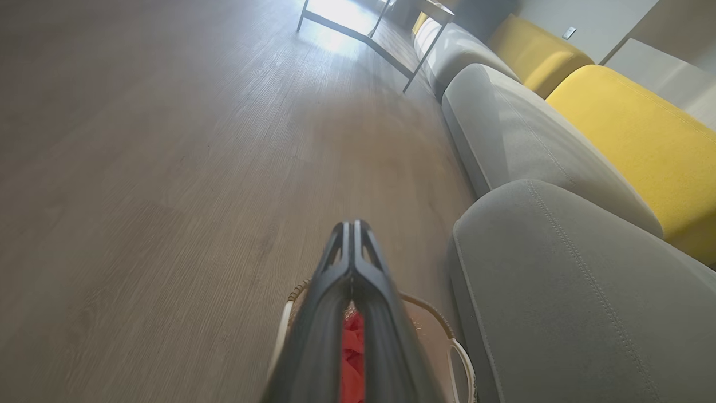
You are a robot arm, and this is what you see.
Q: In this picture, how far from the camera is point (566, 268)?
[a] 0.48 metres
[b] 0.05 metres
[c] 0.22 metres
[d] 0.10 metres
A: a
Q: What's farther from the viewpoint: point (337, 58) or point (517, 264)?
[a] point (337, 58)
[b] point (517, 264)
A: a
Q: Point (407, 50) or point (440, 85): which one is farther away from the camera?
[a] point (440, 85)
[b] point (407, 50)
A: b
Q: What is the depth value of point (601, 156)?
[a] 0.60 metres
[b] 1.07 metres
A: b
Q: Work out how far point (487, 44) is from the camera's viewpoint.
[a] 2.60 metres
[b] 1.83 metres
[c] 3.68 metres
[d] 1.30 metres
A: a
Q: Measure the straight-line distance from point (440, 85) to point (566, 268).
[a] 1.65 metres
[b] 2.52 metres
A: a
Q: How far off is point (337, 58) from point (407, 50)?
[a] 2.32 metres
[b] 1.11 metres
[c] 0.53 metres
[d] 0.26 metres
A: b
